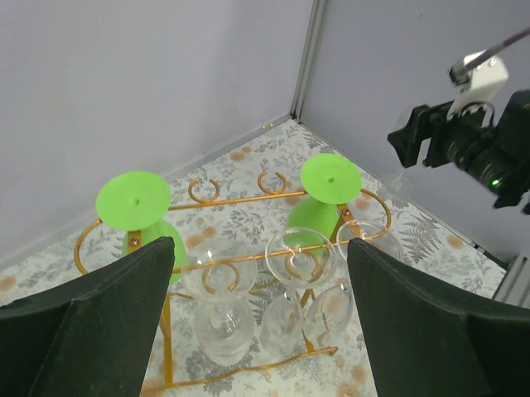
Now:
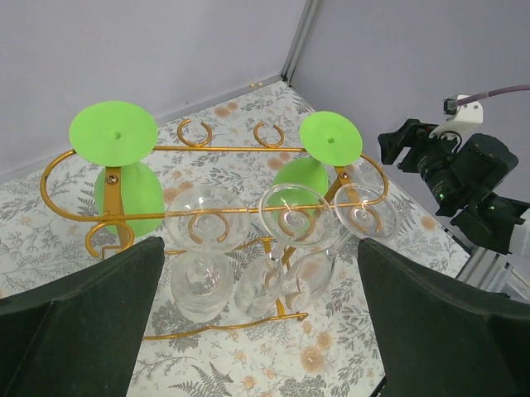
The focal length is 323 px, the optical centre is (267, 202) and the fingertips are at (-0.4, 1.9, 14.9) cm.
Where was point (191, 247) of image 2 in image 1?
[206, 298]
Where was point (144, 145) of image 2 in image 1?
[159, 208]
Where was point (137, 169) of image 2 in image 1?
[157, 227]
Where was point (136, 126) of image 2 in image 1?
[152, 191]
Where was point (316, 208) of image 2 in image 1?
[320, 247]
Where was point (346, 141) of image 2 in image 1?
[345, 178]
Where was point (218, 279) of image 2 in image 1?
[238, 322]
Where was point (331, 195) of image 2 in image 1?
[335, 233]
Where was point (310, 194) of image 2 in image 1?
[313, 235]
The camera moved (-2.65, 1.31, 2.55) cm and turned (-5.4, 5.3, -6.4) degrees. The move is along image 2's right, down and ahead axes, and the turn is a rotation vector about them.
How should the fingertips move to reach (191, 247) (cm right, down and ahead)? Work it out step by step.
Match in image 1: (206, 298)
Lens distortion: small
With the camera's turn undone = (206, 298) rotated by (5.4, -5.3, 6.4) degrees = (167, 259)
Disparity in x = 167 - 191 = -24 px
Pixels from centre = 167 - 267 = -100 px
Depth = (focal length · move right - pixels from centre · move ahead) / disparity = (323 · (-2.65) - (-100) · 2.55) / (-24) = (-855.95 - (-255)) / (-24) = -600.95 / (-24) = 25.0 cm
Right of the camera = (x - centre x) · depth / focal length = (191 - 267) · 25.0 / 323 = -5.9 cm
Down from the camera = (y - centre y) · depth / focal length = (247 - 202) · 25.0 / 323 = 3.5 cm
From the fingertips = (right, down, depth) - fingertips = (-5.9, 3.5, 25.0) - (-0.4, 1.9, 14.9) = (-5.5, 1.6, 10.1) cm
Would closing now pinch that exact spot? no
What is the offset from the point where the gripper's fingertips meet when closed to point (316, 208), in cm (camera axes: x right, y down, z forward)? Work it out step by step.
Match in image 1: (320, 247)
Lens distortion: small
With the camera's turn undone = (320, 247) rotated by (5.4, -5.3, 6.4) degrees = (286, 220)
Disparity in x = 286 - 316 = -30 px
Pixels from centre = 286 - 267 = 19 px
Depth = (focal length · move right - pixels from centre · move ahead) / disparity = (323 · (-2.65) - 19 · 2.55) / (-30) = (-855.95 - 48.45) / (-30) = -904.4 / (-30) = 30.1 cm
Right of the camera = (x - centre x) · depth / focal length = (316 - 267) · 30.1 / 323 = 4.6 cm
Down from the camera = (y - centre y) · depth / focal length = (208 - 202) · 30.1 / 323 = 0.6 cm
From the fingertips = (right, down, depth) - fingertips = (4.6, 0.6, 30.1) - (-0.4, 1.9, 14.9) = (5.0, -1.3, 15.2) cm
Would closing now pinch that exact spot? no
